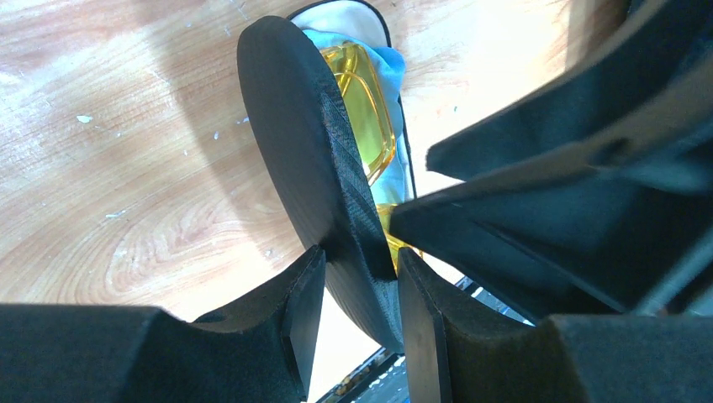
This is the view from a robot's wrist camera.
The spot at pixel (525, 176) from the lid at (295, 143), distance? I need it in millimeters.
73 mm

Tell me the distance from the viewpoint to the lid at (295, 143). I need it in millimeters.
123 mm

Can you see whether the spot at pixel (503, 300) or the spot at pixel (415, 343) is farther from the camera?
the spot at pixel (503, 300)

depth check: the spot at pixel (465, 234) beyond the spot at pixel (525, 176)?
yes

Estimate how far from the lens the spot at pixel (469, 71) is. I need it in millimeters.
240 mm

